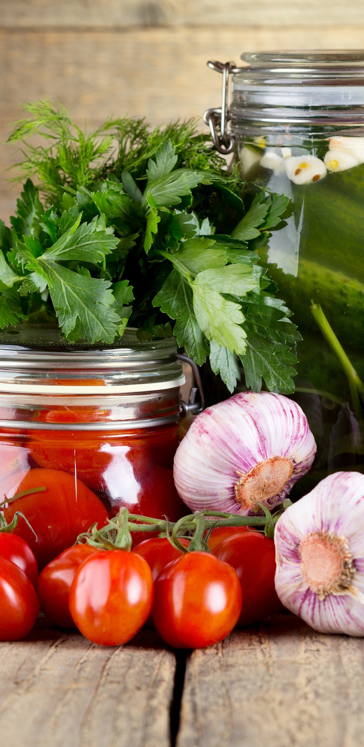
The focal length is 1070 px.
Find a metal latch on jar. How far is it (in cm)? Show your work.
Position in the image: (222, 112)
Edge pixels: (220, 152), (222, 62)
Apparent span = √((222 - 220)² + (152 - 62)²) = 90 px
Real span ≈ 4.5 cm
Distance = focal length × real span / apparent span = 1070 × 4.5 / 90 = 53.5 cm
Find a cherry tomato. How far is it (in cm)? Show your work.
Position in the image: (111, 596)
Edge pixels: (99, 642), (123, 550)
Apparent span = √((123 - 99)² + (642 - 550)²) = 95 px
Real span ≈ 3.4 cm
Distance = focal length × real span / apparent span = 1070 × 3.4 / 95 = 38.3 cm
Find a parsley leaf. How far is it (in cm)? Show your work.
Position in the image: (183, 315)
Edge pixels: (168, 277), (201, 364)
Apparent span = √((201 - 168)² + (364 - 277)²) = 93 px
Real span ≈ 4.0 cm
Distance = focal length × real span / apparent span = 1070 × 4.0 / 93 = 46.0 cm
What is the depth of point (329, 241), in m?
0.478
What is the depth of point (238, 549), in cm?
42.2
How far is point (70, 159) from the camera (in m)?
0.516
